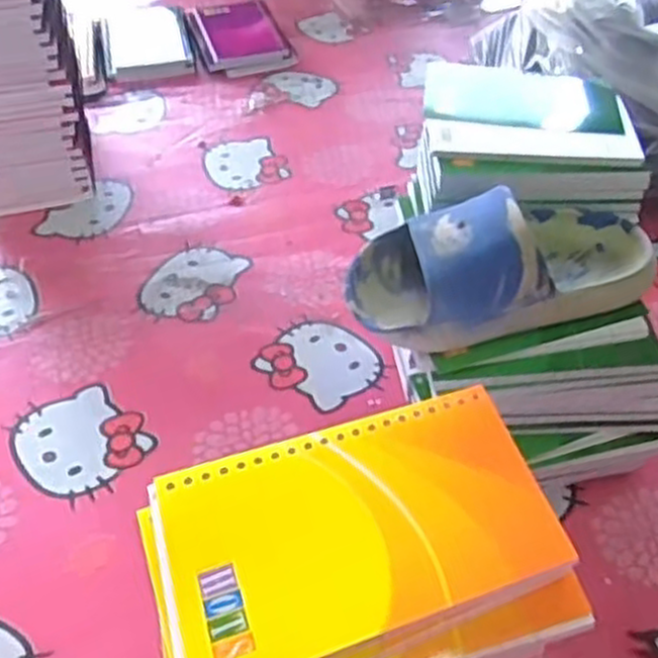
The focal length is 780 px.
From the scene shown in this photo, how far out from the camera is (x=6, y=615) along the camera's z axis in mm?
461

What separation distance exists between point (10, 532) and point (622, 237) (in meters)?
0.400

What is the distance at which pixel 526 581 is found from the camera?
0.876 feet

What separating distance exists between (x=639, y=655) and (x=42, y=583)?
0.329m

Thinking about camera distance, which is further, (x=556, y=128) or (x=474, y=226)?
(x=556, y=128)

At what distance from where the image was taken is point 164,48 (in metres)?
0.870

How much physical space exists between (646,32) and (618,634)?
0.419m

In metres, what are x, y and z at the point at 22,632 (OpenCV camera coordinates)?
(-0.159, 0.159, 0.454)

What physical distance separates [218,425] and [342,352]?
102mm

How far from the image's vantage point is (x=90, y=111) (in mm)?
797

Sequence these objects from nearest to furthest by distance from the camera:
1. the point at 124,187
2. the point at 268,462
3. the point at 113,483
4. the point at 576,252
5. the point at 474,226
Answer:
the point at 268,462 < the point at 474,226 < the point at 576,252 < the point at 113,483 < the point at 124,187

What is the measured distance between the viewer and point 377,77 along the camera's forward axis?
851 millimetres

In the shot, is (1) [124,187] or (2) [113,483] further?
(1) [124,187]

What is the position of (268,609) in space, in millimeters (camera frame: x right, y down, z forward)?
(-18, 90, 266)

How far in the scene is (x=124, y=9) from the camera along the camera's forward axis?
0.953 meters

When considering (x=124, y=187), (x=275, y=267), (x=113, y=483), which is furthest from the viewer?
(x=124, y=187)

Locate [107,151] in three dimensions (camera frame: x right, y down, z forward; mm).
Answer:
(-207, -170, 757)

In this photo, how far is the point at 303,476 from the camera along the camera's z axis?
0.295 m

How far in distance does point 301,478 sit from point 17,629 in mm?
245

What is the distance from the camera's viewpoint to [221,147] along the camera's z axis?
2.490 ft

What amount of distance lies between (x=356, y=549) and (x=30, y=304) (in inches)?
16.78

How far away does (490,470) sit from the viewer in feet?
0.962

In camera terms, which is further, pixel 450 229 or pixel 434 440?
pixel 450 229
